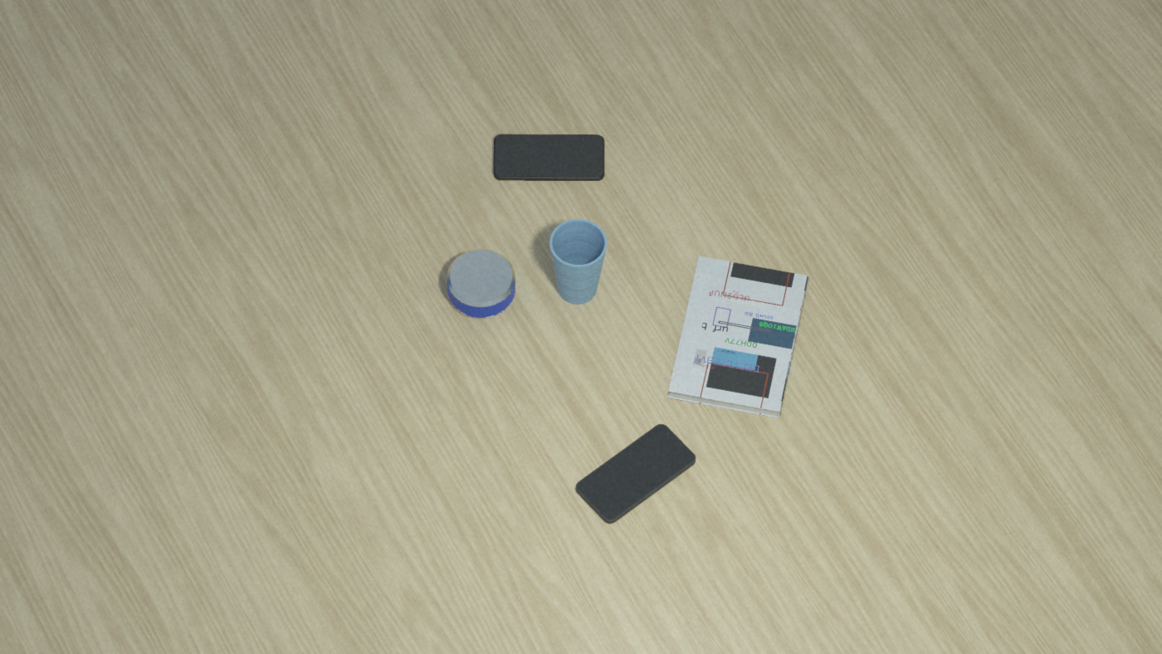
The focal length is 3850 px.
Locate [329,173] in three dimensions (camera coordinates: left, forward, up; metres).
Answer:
(0.318, 4.877, 0.195)

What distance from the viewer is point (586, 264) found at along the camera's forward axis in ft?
15.377

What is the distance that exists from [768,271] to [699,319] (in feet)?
0.367

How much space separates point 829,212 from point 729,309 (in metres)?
0.204

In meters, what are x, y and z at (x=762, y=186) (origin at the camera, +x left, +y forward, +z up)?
(-0.230, 4.874, 0.178)

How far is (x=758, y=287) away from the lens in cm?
477.4

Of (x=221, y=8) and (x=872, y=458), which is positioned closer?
(x=872, y=458)

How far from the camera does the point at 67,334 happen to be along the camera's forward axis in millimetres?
4744

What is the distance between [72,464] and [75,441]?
31 mm

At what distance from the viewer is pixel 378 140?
4.904 m

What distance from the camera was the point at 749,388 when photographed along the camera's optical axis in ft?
15.407

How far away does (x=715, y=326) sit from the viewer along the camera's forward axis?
15.562ft

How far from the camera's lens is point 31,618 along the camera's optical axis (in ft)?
14.875

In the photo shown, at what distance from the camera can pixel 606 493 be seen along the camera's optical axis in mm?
4624

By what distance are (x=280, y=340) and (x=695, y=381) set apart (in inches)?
20.22

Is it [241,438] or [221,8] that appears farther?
[221,8]

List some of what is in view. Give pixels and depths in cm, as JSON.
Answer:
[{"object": "can", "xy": [480, 283], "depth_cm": 475.0}, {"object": "cup", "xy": [578, 259], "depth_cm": 477.9}]
